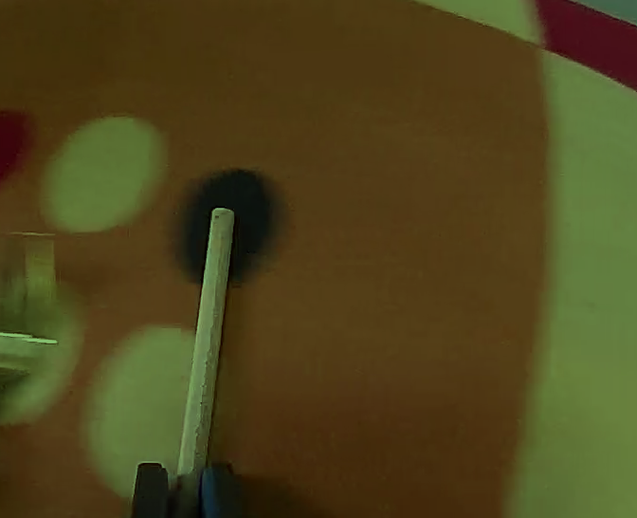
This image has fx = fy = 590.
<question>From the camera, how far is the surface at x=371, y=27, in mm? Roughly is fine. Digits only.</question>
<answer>196</answer>
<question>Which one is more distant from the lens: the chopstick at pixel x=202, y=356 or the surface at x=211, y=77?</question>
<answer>surface at x=211, y=77</answer>
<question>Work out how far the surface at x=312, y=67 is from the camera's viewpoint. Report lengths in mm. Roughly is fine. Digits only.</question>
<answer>182</answer>
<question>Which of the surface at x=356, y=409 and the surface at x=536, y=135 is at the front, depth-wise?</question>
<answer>surface at x=356, y=409</answer>
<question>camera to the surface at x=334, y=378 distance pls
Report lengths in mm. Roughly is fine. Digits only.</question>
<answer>134</answer>
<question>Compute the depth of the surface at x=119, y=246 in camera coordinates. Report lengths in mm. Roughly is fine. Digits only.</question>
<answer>144</answer>
